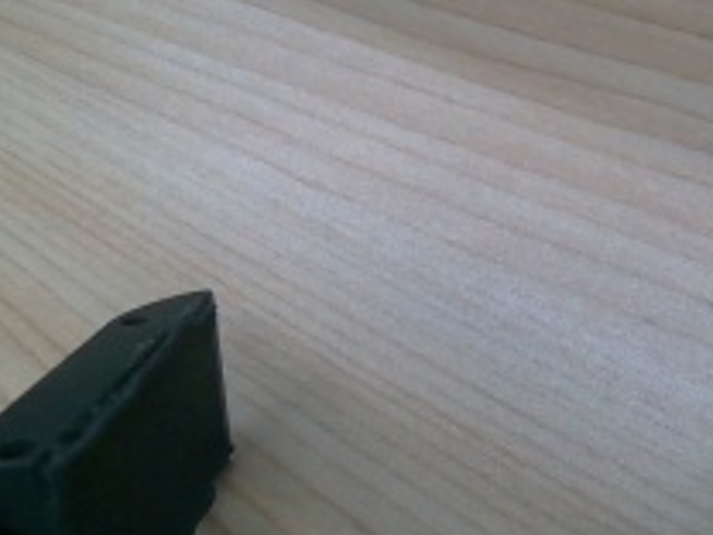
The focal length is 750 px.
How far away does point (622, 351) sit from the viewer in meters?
0.103

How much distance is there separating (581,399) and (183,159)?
7.5 cm

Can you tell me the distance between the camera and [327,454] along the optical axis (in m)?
0.102

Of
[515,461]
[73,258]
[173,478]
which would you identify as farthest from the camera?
[73,258]

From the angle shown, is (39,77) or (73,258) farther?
(39,77)

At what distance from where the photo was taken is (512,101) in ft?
0.418

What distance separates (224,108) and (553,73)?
0.190 feet

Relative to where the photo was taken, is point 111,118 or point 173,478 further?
point 111,118

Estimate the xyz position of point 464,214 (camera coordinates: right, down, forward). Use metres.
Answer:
(0.017, -0.008, 0.118)

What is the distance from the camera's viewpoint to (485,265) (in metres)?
0.113

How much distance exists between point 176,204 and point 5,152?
1.28 inches

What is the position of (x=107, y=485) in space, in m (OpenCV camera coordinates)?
(-0.020, 0.018, 0.065)

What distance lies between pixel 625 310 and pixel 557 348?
1.2 centimetres

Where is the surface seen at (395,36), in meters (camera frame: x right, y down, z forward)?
(0.008, -0.043, 0.138)

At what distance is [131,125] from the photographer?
13.4 centimetres

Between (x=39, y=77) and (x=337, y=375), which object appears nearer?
(x=337, y=375)

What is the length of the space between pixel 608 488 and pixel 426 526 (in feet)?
0.080

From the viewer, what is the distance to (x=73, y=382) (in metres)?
0.070

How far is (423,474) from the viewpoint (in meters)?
0.099

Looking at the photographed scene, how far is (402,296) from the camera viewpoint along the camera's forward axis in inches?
4.41

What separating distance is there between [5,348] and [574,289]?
83 millimetres

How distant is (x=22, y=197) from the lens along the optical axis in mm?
130

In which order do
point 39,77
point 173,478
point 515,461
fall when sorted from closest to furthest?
1. point 173,478
2. point 515,461
3. point 39,77
